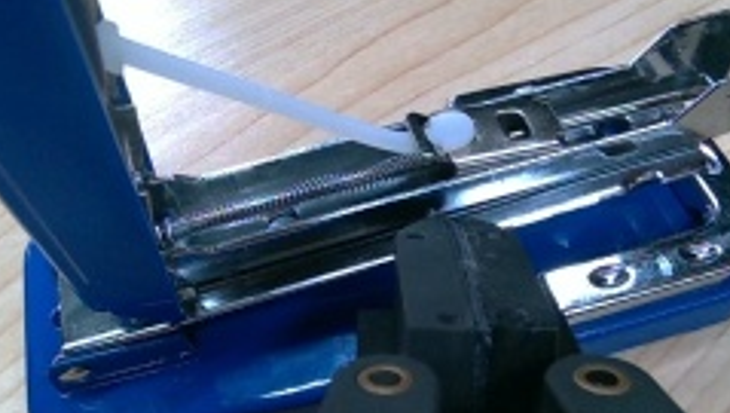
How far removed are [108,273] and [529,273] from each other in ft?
0.187

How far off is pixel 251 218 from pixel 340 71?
77mm

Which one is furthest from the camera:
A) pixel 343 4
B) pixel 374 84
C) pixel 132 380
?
pixel 343 4

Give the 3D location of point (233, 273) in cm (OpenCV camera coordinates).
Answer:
(-2.0, 1.1, 10.3)

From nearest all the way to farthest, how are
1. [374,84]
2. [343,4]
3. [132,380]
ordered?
1. [132,380]
2. [374,84]
3. [343,4]

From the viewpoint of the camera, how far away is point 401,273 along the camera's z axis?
0.270 ft

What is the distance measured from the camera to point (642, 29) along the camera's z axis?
0.179 m

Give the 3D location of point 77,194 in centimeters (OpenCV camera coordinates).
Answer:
(-3.4, -0.1, 7.9)

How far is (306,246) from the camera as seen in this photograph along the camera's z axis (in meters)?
0.104

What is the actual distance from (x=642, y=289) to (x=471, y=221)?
0.117ft

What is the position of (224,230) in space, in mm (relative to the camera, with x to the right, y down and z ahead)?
(-21, 4, 99)

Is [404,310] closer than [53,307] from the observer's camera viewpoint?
Yes

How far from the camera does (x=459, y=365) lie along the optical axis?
72mm

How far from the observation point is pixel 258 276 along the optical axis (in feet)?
0.342

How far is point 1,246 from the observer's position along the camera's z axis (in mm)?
134

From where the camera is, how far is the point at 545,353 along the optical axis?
0.073 metres

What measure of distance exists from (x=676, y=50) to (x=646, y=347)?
53 millimetres

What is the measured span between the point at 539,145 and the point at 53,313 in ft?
0.280

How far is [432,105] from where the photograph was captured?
160 millimetres

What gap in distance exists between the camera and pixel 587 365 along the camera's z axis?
0.069 metres

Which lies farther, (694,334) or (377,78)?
(377,78)

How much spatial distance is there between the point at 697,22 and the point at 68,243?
0.341ft

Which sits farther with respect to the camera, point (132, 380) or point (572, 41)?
point (572, 41)
